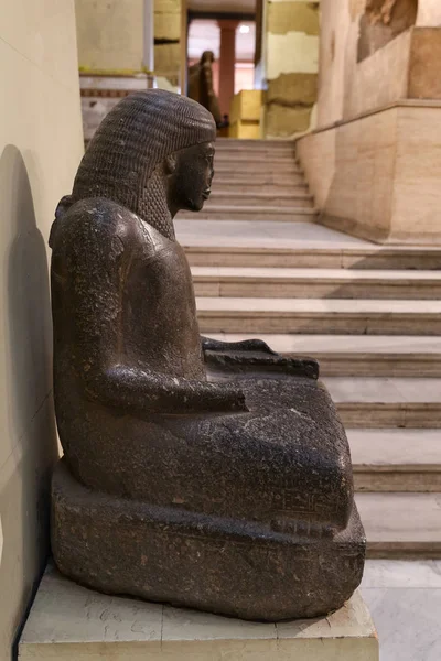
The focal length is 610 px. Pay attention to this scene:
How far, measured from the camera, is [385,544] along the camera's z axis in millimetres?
2572

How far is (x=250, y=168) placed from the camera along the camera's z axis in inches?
311

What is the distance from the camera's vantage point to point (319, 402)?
1796mm

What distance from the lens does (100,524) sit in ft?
5.21

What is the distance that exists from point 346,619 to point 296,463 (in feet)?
1.48

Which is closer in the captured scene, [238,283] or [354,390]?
[354,390]

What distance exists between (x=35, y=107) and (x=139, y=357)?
2.84ft

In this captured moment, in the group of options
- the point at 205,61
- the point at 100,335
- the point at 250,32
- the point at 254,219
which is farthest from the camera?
the point at 250,32

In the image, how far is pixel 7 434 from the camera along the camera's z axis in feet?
4.99

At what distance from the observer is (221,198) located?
7227 millimetres

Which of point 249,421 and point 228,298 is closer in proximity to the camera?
point 249,421

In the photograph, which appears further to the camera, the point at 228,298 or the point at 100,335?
the point at 228,298

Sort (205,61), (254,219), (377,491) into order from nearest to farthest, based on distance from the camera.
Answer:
(377,491)
(254,219)
(205,61)

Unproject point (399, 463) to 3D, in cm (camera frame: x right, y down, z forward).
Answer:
(84, 62, 288)

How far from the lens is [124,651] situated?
153 cm

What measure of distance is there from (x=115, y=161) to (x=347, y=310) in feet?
8.74

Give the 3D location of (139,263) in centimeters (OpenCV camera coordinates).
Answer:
(-21, -17, 157)

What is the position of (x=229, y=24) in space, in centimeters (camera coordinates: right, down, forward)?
(28, -903, 1811)

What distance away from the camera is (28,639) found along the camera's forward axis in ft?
4.98

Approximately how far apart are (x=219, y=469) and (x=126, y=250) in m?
0.59

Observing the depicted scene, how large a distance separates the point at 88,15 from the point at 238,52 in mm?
16244

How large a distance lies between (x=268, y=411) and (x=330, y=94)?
27.4ft

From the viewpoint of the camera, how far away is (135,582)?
1.61 meters
